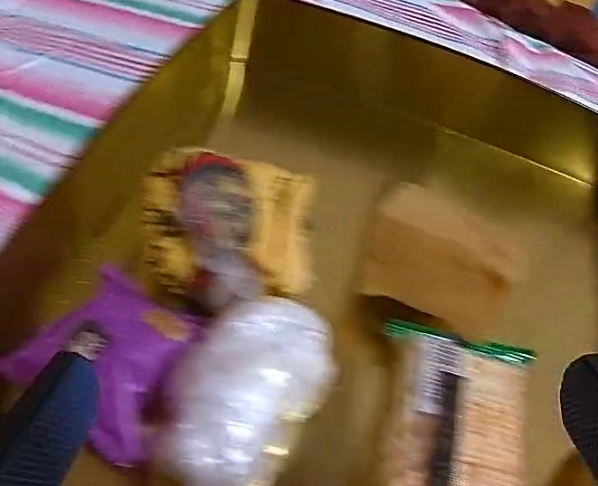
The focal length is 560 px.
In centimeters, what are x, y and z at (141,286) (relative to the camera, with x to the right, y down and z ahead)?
(-6.4, 1.8, 21.9)

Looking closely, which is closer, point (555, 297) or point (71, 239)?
point (71, 239)

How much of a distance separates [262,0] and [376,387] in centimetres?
21.8

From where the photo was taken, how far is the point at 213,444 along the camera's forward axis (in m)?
0.145

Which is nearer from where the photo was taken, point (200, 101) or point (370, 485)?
point (370, 485)

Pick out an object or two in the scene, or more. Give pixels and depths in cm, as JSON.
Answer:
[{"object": "purple packet", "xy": [134, 357], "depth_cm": 16.5}, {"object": "yellow pouch", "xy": [282, 223], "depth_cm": 20.5}, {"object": "gold tin", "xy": [423, 85], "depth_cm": 31.0}, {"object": "tan sponge", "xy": [441, 257], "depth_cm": 20.2}, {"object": "long green-ended snack pack", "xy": [450, 447], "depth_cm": 17.0}]

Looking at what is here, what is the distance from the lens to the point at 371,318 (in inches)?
9.25

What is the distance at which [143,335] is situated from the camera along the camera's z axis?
0.560 feet

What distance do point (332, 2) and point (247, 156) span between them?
7.94 inches

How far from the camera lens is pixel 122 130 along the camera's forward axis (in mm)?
214

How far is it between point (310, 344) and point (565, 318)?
0.155 metres

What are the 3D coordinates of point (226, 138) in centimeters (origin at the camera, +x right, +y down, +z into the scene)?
(-3.8, -5.4, 28.3)

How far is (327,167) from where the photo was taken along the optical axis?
286 millimetres

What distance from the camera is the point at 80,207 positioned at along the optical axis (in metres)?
0.201

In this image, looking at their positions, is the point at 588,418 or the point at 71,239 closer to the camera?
the point at 588,418

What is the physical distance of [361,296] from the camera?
24.0 cm

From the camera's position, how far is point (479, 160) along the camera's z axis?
1.040 feet

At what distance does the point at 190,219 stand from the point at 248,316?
40 mm
